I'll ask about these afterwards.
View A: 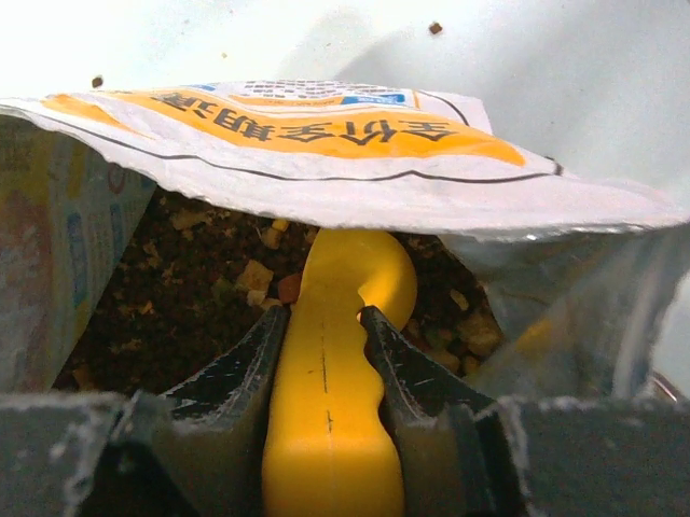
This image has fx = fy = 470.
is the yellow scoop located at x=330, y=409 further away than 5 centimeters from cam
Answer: yes
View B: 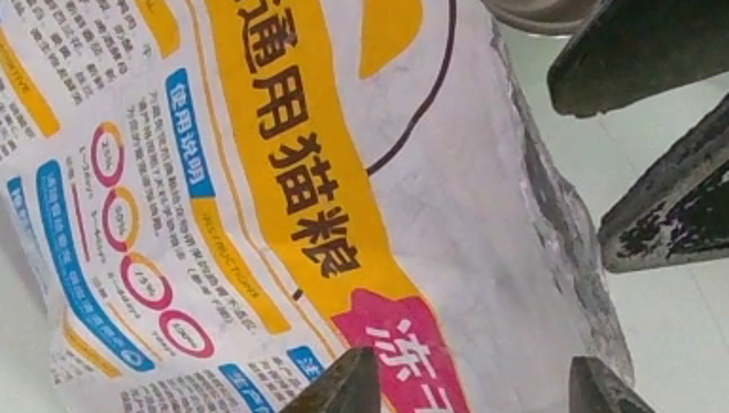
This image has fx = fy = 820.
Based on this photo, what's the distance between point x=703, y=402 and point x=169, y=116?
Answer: Point x=703, y=402 and point x=169, y=116 sit about 38.8 centimeters from each other.
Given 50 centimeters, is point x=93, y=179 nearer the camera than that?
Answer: yes
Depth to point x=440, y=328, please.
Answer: Point x=440, y=328 lies at roughly 17.4 centimeters from the camera.
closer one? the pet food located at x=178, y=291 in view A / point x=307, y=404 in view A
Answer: In the depth comparison of the pet food located at x=178, y=291 in view A and point x=307, y=404 in view A, the closer one is point x=307, y=404 in view A.
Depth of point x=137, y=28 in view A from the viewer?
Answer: Point x=137, y=28 in view A appears at a camera distance of 37.8 centimeters.
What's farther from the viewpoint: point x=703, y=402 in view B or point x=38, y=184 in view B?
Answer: Of point x=703, y=402 in view B and point x=38, y=184 in view B, the one sitting further away is point x=703, y=402 in view B.
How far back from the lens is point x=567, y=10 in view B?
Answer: The distance from the camera to point x=567, y=10 in view B comes out to 44.5 centimeters.
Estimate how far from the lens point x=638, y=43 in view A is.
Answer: Relative to the camera, point x=638, y=43 in view A sits at a depth of 35.9 centimeters.
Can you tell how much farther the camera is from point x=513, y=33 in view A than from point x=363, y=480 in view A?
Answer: The extra depth of point x=513, y=33 in view A over point x=363, y=480 in view A is 29.2 centimeters.
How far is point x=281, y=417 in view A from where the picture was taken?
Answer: As far as I can tell, point x=281, y=417 in view A is 8.1 centimeters from the camera.
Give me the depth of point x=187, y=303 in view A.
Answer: The z-distance from the camera to point x=187, y=303 in view A is 24.9 centimeters.
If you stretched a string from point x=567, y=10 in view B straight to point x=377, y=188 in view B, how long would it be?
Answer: The distance from point x=567, y=10 in view B to point x=377, y=188 in view B is 30.9 centimeters.
